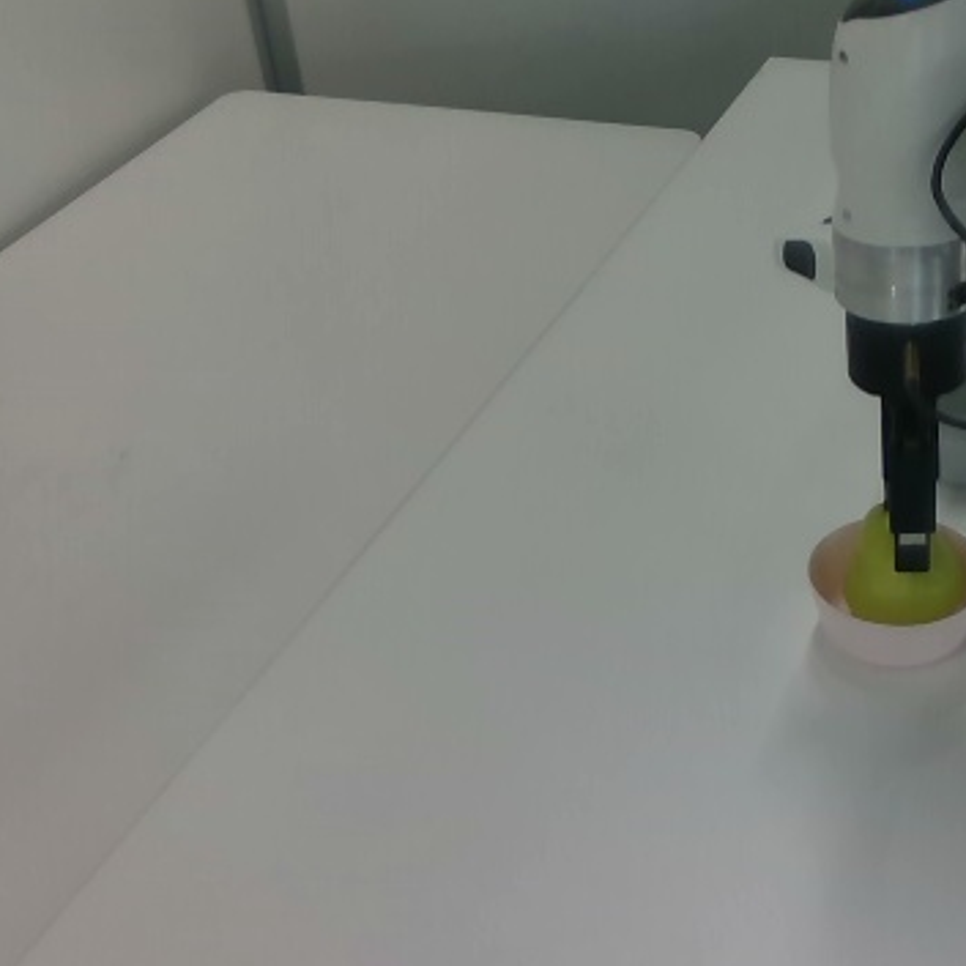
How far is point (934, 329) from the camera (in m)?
0.95
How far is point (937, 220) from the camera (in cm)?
90.5
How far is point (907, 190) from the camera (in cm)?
89.5
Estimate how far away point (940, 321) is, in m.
0.96
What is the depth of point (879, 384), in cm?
97.1
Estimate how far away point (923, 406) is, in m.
0.97
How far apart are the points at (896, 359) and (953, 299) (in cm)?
4.9
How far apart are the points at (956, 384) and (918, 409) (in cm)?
2.7
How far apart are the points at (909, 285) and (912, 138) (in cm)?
8.6
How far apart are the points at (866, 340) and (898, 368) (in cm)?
2.5
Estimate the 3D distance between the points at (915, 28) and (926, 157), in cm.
6.8
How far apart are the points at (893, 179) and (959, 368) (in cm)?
13.2
